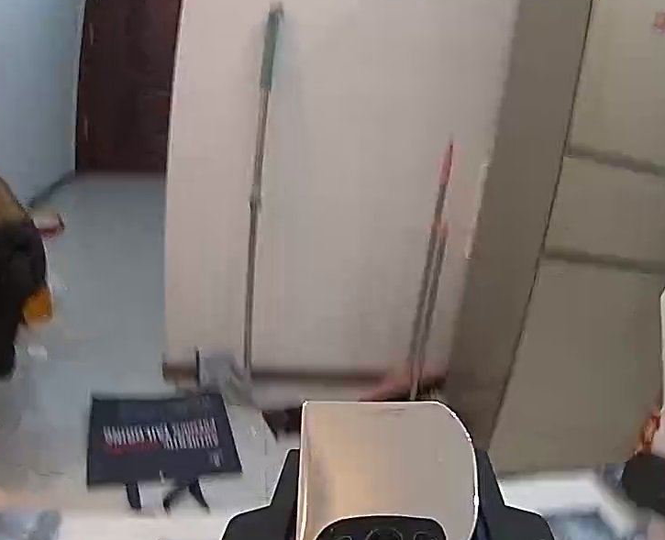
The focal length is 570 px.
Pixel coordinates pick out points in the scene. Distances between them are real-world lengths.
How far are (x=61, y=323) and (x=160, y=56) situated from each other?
2.500 meters

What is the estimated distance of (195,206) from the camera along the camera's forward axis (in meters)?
1.626

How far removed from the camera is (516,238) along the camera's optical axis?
1.414 metres

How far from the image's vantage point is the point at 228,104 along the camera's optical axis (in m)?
1.531

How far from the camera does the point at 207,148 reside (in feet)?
5.150

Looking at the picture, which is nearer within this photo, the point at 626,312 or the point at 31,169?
the point at 626,312

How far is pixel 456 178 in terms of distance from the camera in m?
1.657

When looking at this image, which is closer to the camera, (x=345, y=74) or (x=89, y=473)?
(x=89, y=473)

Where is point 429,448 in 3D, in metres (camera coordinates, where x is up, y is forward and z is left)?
(-0.032, 0.097, -0.017)

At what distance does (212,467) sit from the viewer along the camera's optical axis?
145.8cm

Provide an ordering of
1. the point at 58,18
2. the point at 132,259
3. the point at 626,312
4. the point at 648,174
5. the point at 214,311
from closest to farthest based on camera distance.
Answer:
the point at 648,174 → the point at 626,312 → the point at 214,311 → the point at 132,259 → the point at 58,18

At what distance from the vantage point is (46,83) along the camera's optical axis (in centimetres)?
327.5

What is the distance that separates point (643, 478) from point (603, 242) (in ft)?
4.062

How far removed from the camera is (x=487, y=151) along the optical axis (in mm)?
1639

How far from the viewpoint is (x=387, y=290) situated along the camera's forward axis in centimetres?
177.0

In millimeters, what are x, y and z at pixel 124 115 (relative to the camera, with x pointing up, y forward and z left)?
(1186, 3968, 1585)

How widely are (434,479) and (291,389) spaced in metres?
1.784

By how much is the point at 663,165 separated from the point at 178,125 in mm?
1290

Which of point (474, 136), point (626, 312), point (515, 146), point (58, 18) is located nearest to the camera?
point (626, 312)

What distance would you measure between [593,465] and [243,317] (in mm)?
1201

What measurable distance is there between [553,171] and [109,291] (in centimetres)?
192.1

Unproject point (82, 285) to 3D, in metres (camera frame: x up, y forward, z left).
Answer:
(-0.052, 2.404, 1.148)

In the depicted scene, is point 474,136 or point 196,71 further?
point 474,136
